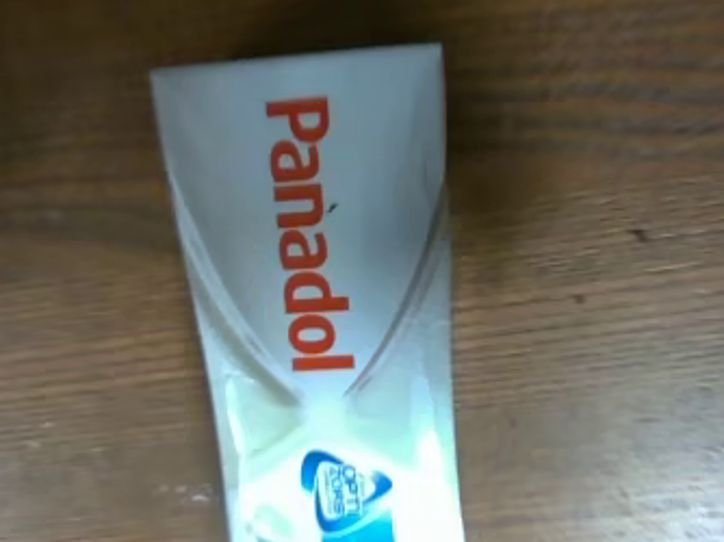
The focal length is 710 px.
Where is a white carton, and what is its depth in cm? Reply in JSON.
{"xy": [302, 137], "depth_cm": 11.9}
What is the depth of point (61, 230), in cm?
15.7
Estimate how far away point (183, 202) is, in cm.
12.5
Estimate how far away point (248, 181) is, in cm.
12.2
